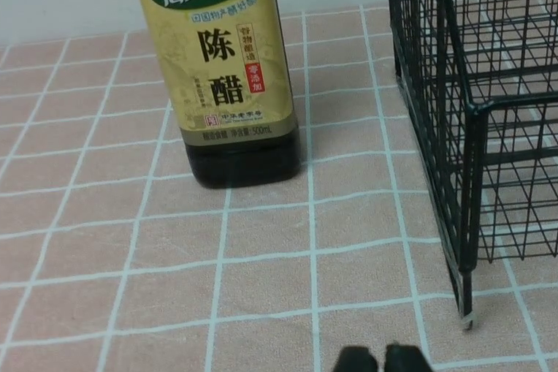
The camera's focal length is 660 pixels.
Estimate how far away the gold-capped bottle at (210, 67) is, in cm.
31.7
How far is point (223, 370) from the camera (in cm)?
27.7
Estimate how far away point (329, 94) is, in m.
0.452
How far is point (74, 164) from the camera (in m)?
0.406
